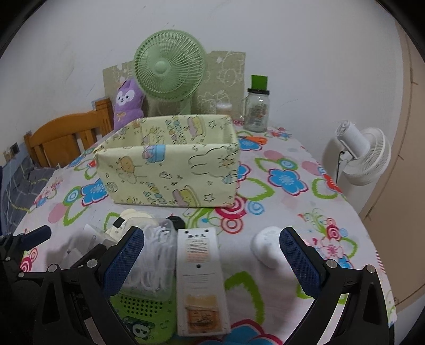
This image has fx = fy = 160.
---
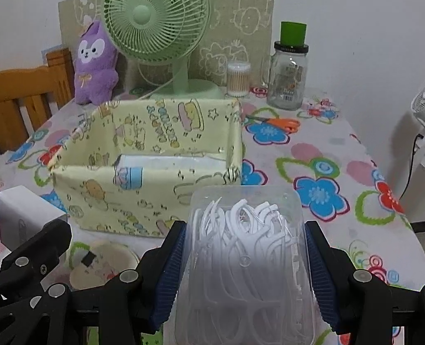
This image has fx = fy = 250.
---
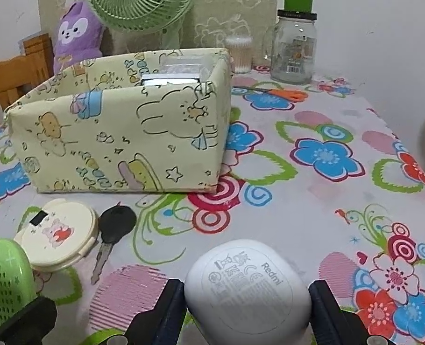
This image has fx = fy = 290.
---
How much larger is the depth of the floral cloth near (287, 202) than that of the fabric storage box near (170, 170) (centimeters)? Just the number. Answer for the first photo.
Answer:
5.1
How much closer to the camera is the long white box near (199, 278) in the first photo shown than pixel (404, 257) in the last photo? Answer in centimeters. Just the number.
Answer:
4.4
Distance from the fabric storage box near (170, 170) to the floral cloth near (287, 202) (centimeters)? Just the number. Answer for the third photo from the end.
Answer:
18.2
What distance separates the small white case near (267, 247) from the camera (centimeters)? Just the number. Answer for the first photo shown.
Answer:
16.0
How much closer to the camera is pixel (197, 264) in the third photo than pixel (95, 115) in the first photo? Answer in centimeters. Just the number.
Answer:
43.9
